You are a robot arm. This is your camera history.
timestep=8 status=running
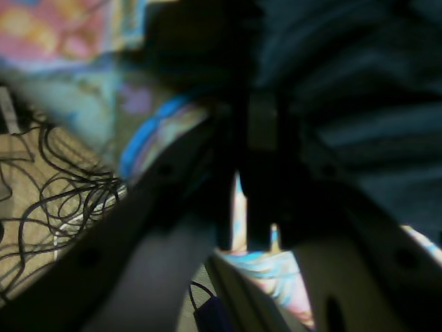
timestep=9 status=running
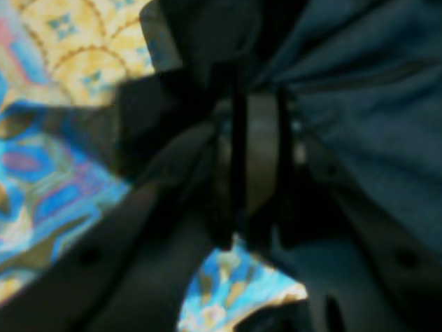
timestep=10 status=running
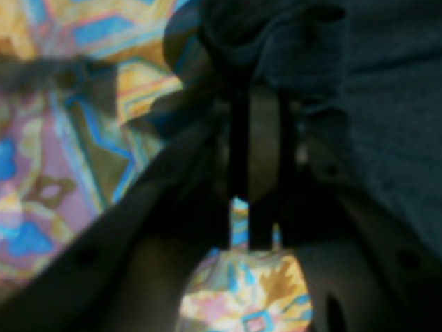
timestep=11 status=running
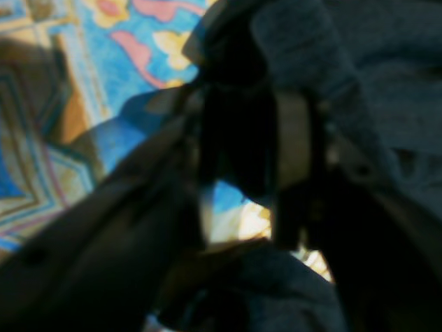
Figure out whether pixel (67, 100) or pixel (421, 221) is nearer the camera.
Pixel (421, 221).
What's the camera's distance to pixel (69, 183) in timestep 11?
Roughly 5.1 inches.
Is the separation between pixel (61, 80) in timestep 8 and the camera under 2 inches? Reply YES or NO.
NO.
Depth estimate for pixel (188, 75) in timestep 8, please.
Roughly 5.5 inches.
